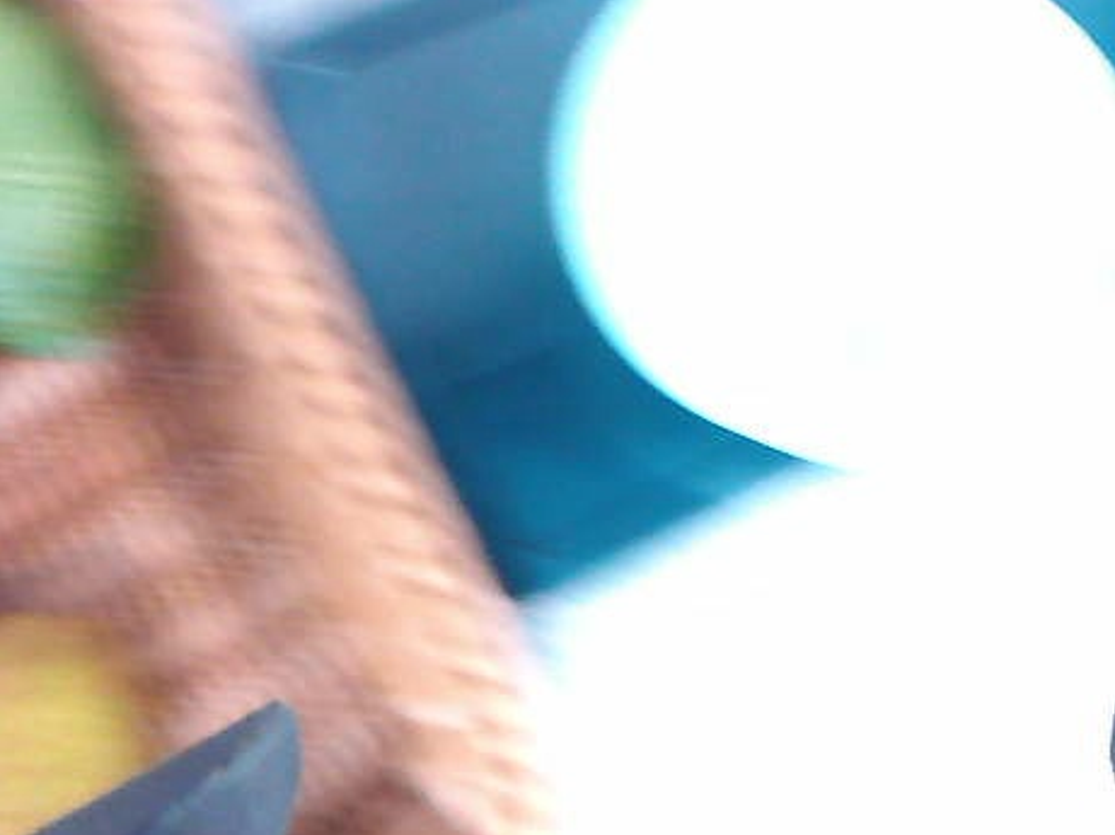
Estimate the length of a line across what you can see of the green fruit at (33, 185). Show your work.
Real size ≈ 7.4 cm
Edges: (33, 6), (33, 352)
Size in pixels = 352 - 6 = 346 px
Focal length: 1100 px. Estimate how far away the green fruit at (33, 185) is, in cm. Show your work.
Depth = focal length × real size / size in pixels = 1100 × 7.4 / 346 = 23.5 cm
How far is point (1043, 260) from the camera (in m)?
0.277
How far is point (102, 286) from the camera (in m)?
0.232
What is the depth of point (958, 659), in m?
0.290
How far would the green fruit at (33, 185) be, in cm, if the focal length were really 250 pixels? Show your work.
Depth = focal length × real size / size in pixels = 250 × 7.4 / 346 = 5.3 cm
